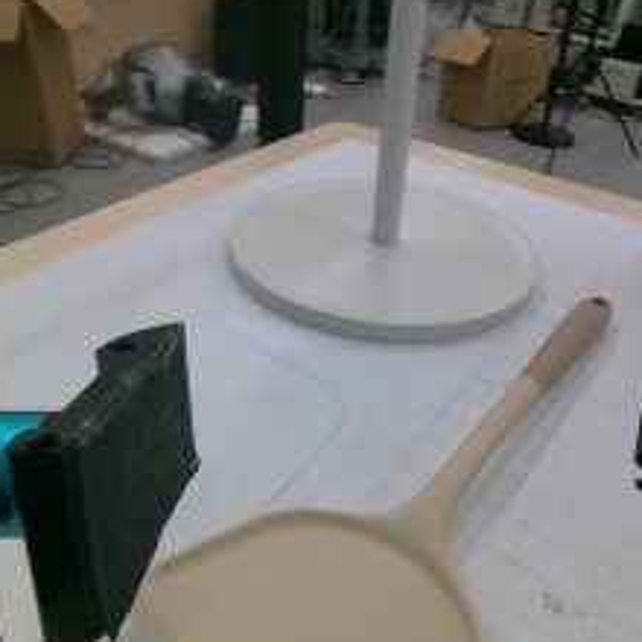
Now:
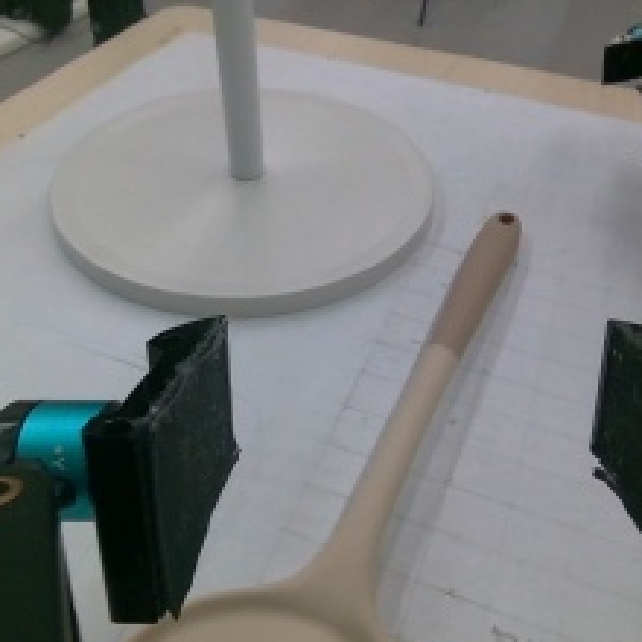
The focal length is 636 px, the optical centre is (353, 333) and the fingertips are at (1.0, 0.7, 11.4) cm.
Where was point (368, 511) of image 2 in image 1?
[448, 484]
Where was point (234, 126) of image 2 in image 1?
[381, 205]
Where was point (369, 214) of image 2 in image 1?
[481, 281]
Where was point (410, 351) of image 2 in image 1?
[501, 386]
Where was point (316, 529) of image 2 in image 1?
[405, 492]
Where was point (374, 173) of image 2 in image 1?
[490, 254]
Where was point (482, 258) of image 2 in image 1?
[574, 326]
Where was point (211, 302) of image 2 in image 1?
[344, 322]
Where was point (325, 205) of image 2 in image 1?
[445, 270]
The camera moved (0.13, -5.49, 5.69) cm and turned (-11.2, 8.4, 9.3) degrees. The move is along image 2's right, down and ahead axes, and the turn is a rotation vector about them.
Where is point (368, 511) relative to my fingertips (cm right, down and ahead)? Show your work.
Match in image 1: (448, 484)
Lens distortion: small
Without the rotation = (448, 484) rotated by (11.2, -8.4, -9.3) degrees = (365, 347)
Parallax in y = 347 − 511 = -164 px
Pixels from centre = 347 − 333 = 14 px
Depth = (focal length × move down − pixels from centre × move ahead) / parallax = (636 × (-5.49) − 14 × 5.69) / (-164) = (-3491.64 − 79.66) / (-164) = -3571.3 / (-164) = 21.8 cm
Right of the camera = (x − centre x) × depth / focal length = (368 − 353) × 21.8 / 636 = 0.5 cm
Down from the camera = (y − centre y) × depth / focal length = (511 − 333) × 21.8 / 636 = 6.1 cm
From the fingertips = (right, down, depth) − fingertips = (0.5, 6.1, 21.8) − (1.0, 0.7, 11.4) = (-0.5, 5.4, 10.4) cm
Would closing now pinch that exact spot? no
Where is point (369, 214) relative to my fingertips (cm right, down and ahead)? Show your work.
Match in image 1: (481, 281)
Lens distortion: small
Without the rotation = (481, 281) rotated by (11.2, -8.4, -9.3) degrees = (369, 141)
Parallax in y = 141 − 214 = -73 px
Pixels from centre = 141 − 333 = -192 px
Depth = (focal length × move down − pixels from centre × move ahead) / parallax = (636 × (-5.49) − (-192) × 5.69) / (-73) = (-3491.64 − (-1092.48)) / (-73) = -2399.16 / (-73) = 32.9 cm
Right of the camera = (x − centre x) × depth / focal length = (369 − 353) × 32.9 / 636 = 0.8 cm
Down from the camera = (y − centre y) × depth / focal length = (214 − 333) × 32.9 / 636 = -6.2 cm
From the fingertips = (right, down, depth) − fingertips = (0.8, -6.2, 32.9) − (1.0, 0.7, 11.4) = (-0.2, -6.9, 21.5) cm
Would closing now pinch that exact spot? no
